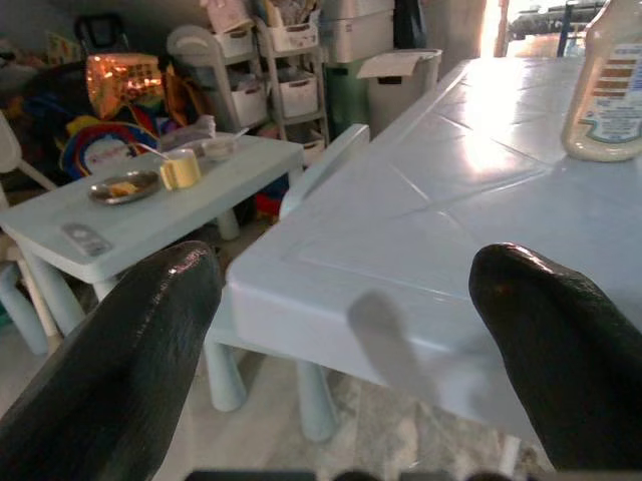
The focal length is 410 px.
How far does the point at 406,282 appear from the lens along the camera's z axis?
0.722 feet

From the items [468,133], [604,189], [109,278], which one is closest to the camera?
[604,189]

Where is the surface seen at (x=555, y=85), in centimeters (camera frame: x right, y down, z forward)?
(32.8, -21.8, 57.5)

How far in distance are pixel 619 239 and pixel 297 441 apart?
2.811 ft

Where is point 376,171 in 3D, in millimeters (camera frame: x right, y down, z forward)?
(46, -59, 353)

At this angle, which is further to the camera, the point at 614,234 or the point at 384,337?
the point at 614,234

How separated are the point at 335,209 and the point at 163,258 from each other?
0.724 ft

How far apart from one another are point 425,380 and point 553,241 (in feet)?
0.400

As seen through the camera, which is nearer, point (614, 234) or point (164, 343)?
point (164, 343)

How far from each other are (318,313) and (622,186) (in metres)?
0.245

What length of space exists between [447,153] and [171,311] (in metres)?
0.349

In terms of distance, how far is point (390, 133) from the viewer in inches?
17.57

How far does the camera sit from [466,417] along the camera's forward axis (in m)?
0.189

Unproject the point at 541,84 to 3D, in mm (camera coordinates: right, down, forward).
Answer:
(314, -224, 585)

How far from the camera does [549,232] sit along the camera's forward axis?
0.250 m

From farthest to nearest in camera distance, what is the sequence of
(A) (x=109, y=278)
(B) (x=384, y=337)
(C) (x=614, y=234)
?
(A) (x=109, y=278) → (C) (x=614, y=234) → (B) (x=384, y=337)

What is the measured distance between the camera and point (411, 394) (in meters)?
0.199

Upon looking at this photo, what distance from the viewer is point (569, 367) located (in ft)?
0.221

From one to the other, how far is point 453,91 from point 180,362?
1.972 ft

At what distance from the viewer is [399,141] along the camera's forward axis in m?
0.420

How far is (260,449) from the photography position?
0.909 meters

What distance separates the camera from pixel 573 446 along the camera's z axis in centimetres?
6.8
